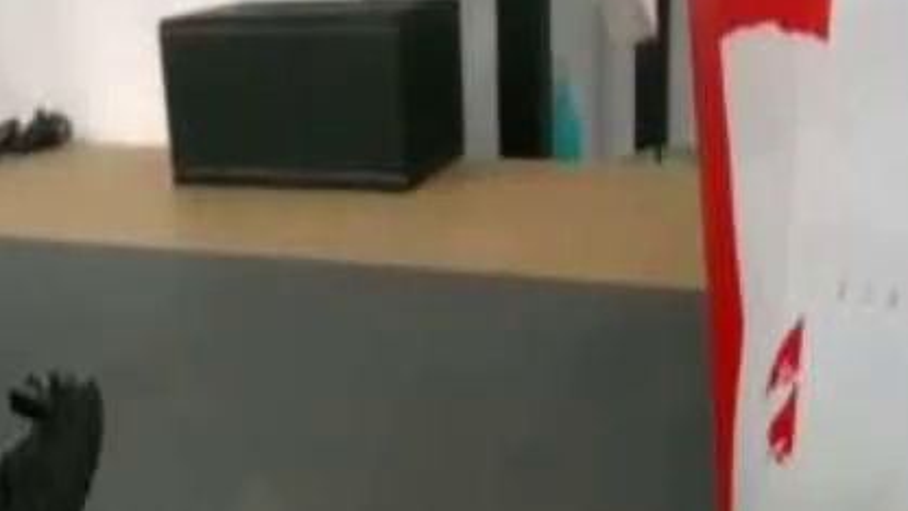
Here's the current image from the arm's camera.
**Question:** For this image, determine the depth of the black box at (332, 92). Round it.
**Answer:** 30 in.

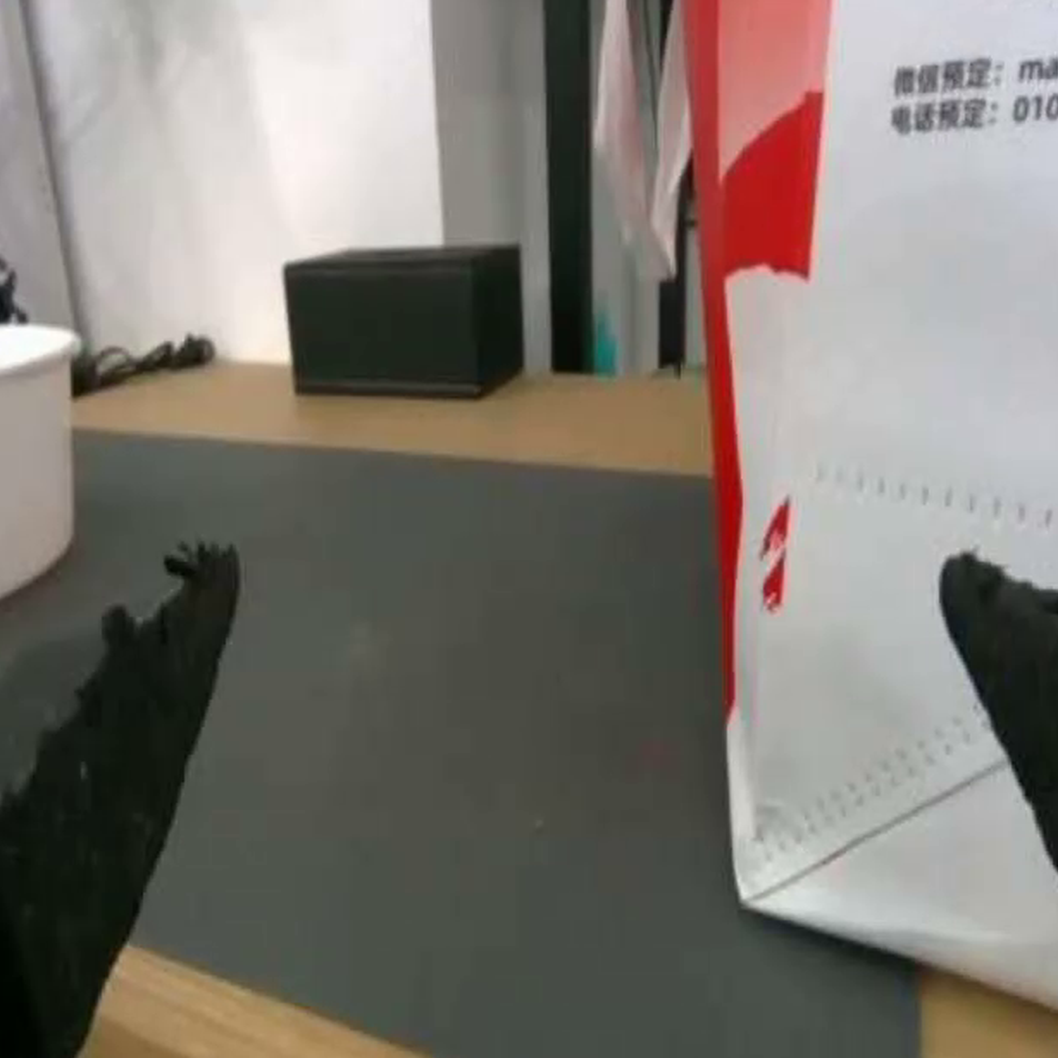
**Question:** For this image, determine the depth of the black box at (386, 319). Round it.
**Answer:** 31 in.

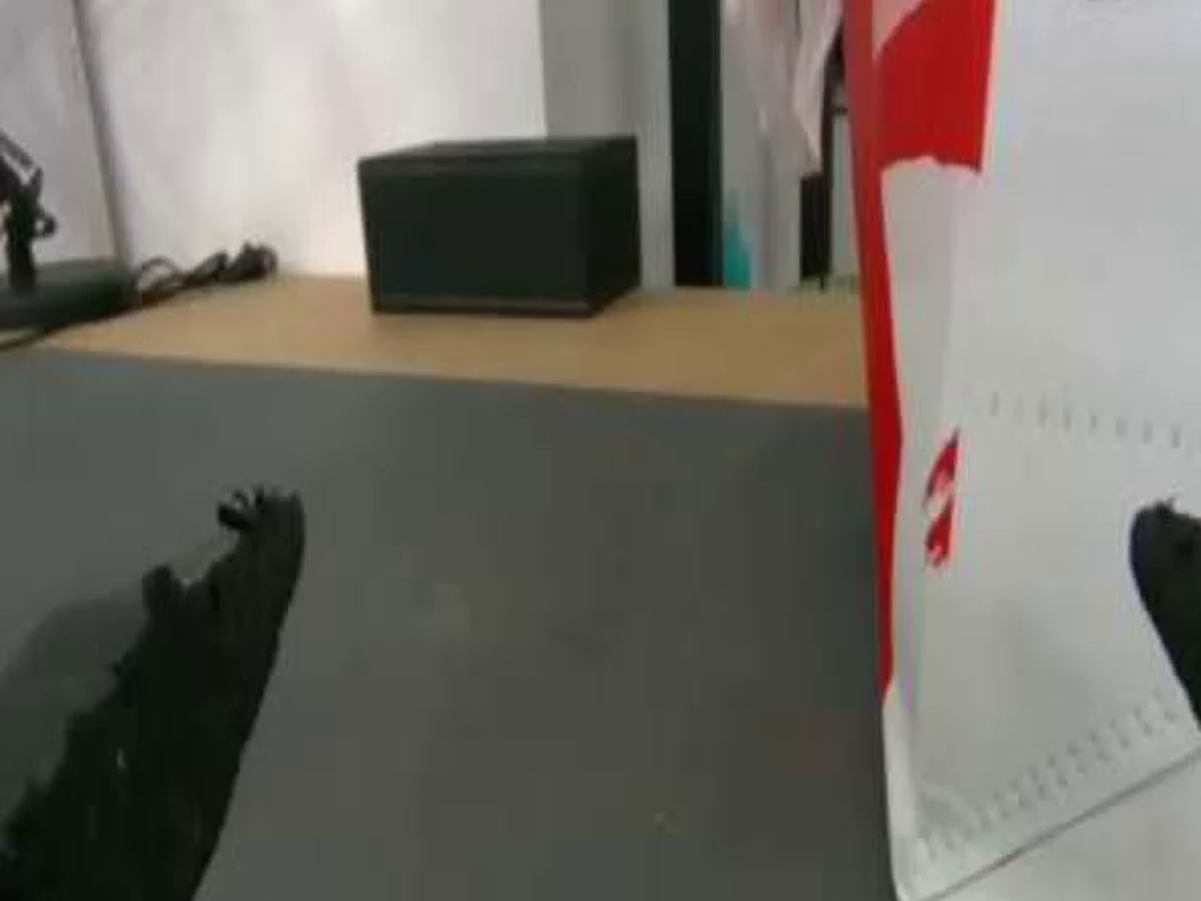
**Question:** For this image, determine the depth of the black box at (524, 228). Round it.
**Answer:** 30 in.

